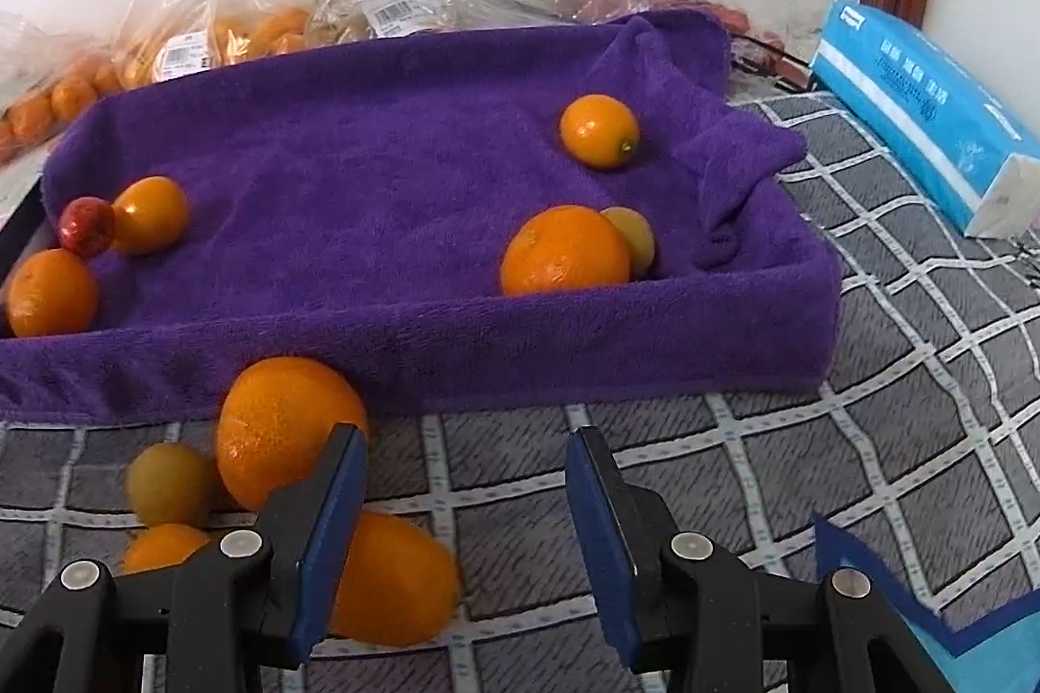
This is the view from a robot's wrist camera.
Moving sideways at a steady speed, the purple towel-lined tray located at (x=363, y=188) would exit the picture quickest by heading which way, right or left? left
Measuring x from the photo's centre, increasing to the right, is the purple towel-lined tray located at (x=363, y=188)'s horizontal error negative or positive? negative
